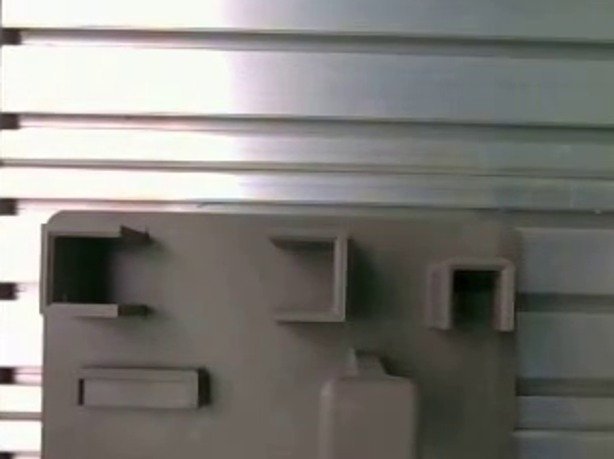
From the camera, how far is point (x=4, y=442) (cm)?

36.8 cm

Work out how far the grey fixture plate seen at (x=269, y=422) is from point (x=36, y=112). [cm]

18.2 cm

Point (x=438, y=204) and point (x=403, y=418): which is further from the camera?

point (x=438, y=204)

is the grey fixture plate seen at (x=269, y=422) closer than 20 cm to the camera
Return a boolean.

false

